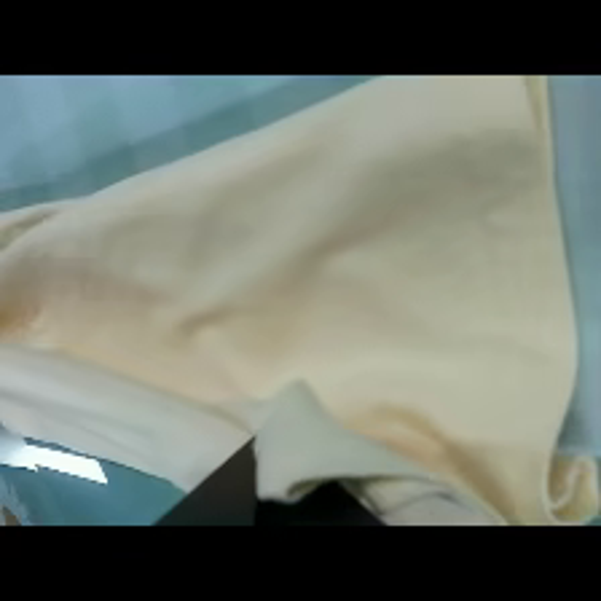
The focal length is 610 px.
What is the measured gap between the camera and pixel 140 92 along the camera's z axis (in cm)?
27.8

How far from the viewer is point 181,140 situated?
0.890 ft

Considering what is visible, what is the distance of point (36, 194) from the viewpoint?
1.193ft

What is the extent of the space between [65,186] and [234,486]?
24.5 centimetres

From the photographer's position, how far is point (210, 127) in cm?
25.7

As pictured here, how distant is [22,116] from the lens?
0.347m

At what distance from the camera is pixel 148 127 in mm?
282

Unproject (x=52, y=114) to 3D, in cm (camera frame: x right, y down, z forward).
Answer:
(-11.1, -11.7, 32.8)

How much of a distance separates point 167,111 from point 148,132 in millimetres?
17

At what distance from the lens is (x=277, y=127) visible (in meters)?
0.232

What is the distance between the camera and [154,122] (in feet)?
0.915

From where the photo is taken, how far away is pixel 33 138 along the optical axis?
347 mm

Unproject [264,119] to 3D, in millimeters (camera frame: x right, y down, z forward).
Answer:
(1, -82, 236)

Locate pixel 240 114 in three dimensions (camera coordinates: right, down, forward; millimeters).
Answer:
(-8, -87, 244)
